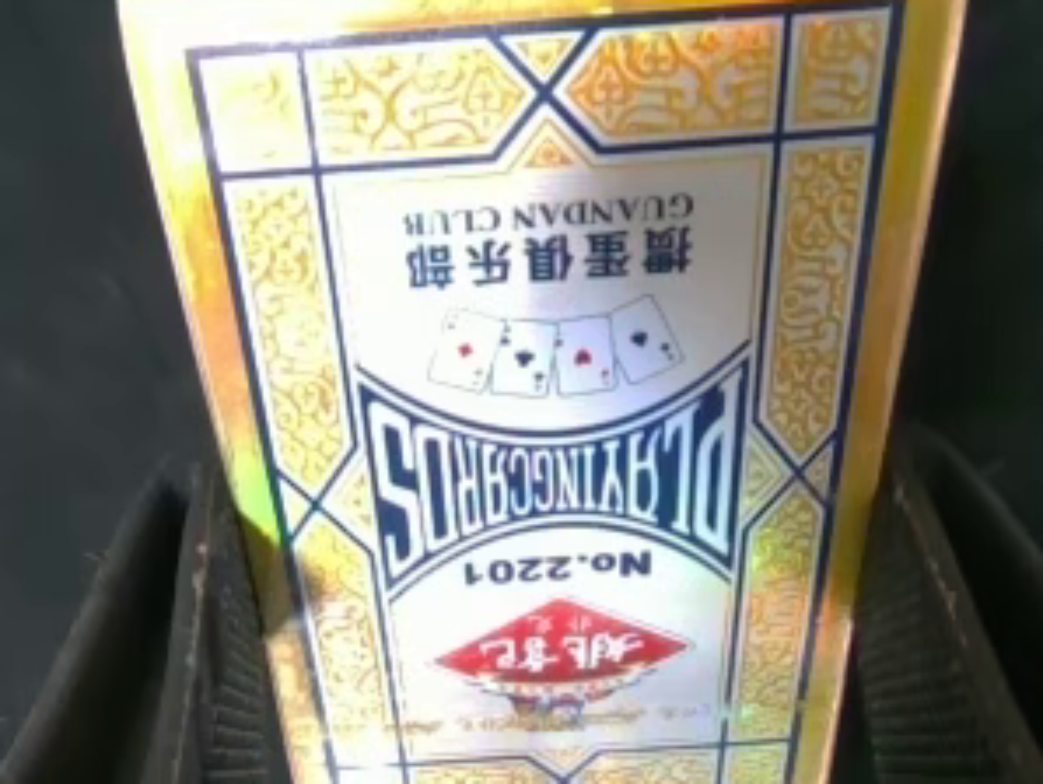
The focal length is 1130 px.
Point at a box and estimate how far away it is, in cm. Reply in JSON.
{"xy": [547, 127], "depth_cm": 8.3}
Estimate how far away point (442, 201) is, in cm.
8.6
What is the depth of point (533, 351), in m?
0.09
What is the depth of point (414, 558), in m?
0.10
